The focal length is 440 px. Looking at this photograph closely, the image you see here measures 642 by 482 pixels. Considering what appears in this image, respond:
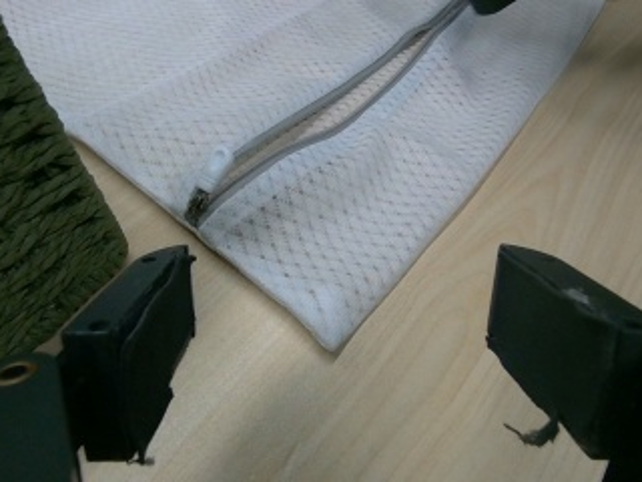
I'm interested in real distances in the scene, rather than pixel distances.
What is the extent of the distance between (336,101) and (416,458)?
18.0 cm

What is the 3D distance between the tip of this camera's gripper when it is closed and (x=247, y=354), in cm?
6.7

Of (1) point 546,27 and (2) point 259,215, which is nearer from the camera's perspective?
(2) point 259,215

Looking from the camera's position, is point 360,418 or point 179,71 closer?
point 360,418

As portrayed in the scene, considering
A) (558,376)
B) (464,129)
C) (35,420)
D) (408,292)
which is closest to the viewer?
(35,420)

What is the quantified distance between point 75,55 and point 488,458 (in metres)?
0.284

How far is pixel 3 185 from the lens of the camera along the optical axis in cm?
11.7

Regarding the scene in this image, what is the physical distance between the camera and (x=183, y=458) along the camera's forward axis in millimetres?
138

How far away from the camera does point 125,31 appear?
0.264 metres

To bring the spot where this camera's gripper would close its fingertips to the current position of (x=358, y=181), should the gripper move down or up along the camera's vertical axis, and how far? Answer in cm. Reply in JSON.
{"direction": "up", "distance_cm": 3.5}

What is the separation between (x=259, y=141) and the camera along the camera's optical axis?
0.211 m

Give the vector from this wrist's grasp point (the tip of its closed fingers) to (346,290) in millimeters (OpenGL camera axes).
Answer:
(4, -12, -64)

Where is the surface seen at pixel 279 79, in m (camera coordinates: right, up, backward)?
(-0.024, 0.094, -0.253)

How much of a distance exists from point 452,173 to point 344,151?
5.6cm

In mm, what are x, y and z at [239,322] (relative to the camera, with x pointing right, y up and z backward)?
(-31, -31, -167)

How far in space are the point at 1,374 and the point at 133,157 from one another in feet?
0.531

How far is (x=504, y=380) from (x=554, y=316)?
9.9 centimetres

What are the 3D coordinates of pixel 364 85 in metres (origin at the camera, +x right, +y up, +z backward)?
(0.025, 0.090, -0.254)

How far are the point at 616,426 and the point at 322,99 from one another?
210 millimetres

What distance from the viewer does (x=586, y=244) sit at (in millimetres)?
204

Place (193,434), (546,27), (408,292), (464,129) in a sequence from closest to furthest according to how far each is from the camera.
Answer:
(193,434), (408,292), (464,129), (546,27)

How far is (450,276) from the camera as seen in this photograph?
187mm

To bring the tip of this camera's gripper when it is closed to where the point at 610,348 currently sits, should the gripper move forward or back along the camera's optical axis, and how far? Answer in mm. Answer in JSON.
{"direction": "back", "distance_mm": 49}

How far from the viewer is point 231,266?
0.596ft

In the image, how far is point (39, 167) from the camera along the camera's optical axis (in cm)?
12.2

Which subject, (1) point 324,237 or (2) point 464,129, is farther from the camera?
(2) point 464,129

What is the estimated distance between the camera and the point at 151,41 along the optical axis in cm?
26.1
